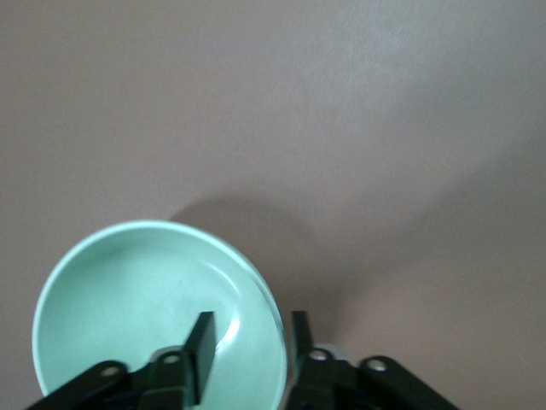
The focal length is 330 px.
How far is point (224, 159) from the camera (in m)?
0.214
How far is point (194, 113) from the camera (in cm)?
21.5
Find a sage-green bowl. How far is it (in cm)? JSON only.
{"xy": [125, 296], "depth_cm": 19.5}
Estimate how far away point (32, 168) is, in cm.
22.8
